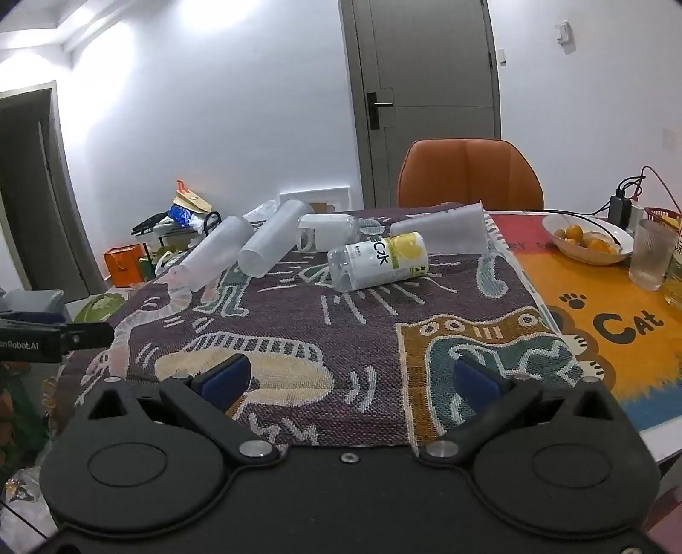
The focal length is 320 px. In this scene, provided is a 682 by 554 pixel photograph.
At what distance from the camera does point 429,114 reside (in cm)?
162.6

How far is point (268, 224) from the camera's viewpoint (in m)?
0.534

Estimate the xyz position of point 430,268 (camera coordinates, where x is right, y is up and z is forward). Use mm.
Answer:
(119, 20, 456)

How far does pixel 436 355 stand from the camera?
11.56 inches

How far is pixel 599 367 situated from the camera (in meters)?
0.253

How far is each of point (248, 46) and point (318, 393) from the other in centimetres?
205.7

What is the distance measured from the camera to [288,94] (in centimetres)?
164.1

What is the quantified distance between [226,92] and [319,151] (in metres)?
0.743

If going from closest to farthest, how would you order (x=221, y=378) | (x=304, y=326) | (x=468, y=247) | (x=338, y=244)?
1. (x=221, y=378)
2. (x=304, y=326)
3. (x=468, y=247)
4. (x=338, y=244)

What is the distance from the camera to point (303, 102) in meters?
1.661

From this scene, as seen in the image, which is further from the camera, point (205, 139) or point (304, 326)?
point (205, 139)

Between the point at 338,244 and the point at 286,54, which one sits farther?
the point at 286,54

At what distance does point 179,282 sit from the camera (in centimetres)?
51.4

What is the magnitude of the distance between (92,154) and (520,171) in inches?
116.73

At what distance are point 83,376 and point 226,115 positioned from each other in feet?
6.230

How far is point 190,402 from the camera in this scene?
0.233 feet

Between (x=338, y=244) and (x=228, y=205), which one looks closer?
(x=338, y=244)

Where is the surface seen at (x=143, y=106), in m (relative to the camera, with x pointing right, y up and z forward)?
(-1.488, 1.270, 1.676)

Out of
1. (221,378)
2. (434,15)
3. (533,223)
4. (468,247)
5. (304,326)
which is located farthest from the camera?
(434,15)

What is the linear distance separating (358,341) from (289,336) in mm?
82

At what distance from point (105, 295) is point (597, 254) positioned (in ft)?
10.273

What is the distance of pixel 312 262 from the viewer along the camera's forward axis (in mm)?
526

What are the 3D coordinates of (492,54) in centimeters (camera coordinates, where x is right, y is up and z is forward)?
(84.5, 134.2, 137.8)
